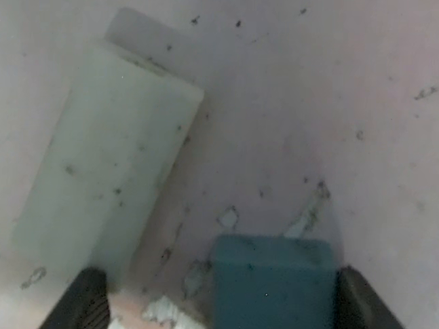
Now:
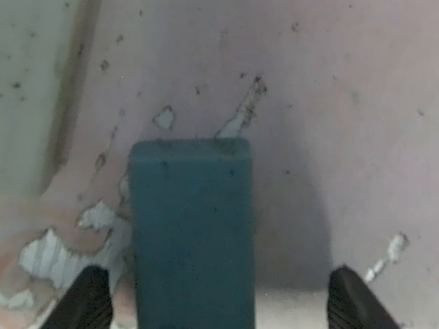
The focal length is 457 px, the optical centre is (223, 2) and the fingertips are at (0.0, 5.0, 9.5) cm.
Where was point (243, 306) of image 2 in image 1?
out of view
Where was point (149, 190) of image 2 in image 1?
[232, 293]
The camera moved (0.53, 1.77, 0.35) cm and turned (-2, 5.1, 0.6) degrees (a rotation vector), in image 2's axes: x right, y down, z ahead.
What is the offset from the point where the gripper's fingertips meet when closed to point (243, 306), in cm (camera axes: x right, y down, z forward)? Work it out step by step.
In image 1: out of view, so can't triangulate
Depth ≈ 9.3 cm
Right of the camera ≈ 0.4 cm
Down from the camera ≈ 5.8 cm
From the fingertips = (right, down, depth) - fingertips = (0.4, 5.8, 9.3) - (0.0, 5.0, 9.5) = (0.4, 0.8, -0.2) cm
Between the fingers? yes
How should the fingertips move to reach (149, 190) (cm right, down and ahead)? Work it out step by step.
In image 1: (232, 293)
Lens distortion: small, but non-square pixels can throw off triangulation
Depth ≈ 9.0 cm
Right of the camera ≈ -1.5 cm
Down from the camera ≈ 3.5 cm
From the fingertips = (right, down, depth) - fingertips = (-1.5, 3.5, 9.0) - (0.0, 5.0, 9.5) = (-1.5, -1.5, -0.5) cm
Between the fingers? maybe
